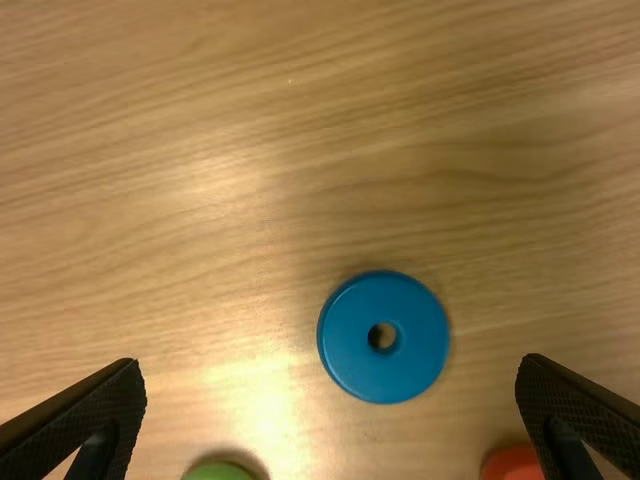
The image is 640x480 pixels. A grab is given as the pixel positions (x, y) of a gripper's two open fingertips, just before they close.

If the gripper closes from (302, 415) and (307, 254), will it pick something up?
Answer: No

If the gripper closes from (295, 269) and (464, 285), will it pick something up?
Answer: No

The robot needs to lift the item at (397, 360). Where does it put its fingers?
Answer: [[303, 362], [459, 302]]

